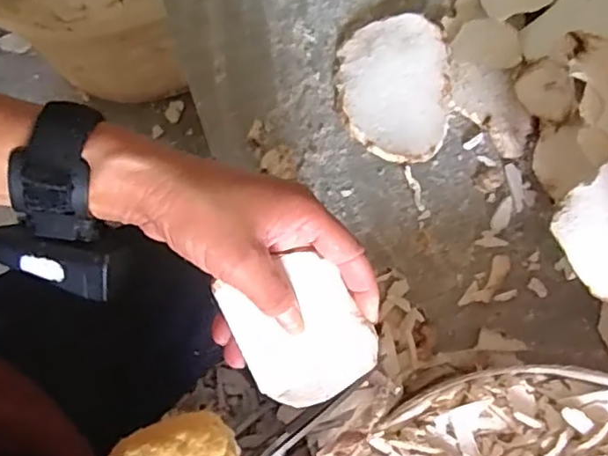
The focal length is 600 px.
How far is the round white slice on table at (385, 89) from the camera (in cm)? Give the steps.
Endpoints: (396, 15), (396, 164)
Physical span ≈ 11.0 cm
Span in pixels = 164 − 15 = 149 px
Depth = focal length × physical span ÷ span in pixels = 600 × 11.0 ÷ 149 = 44.3 cm
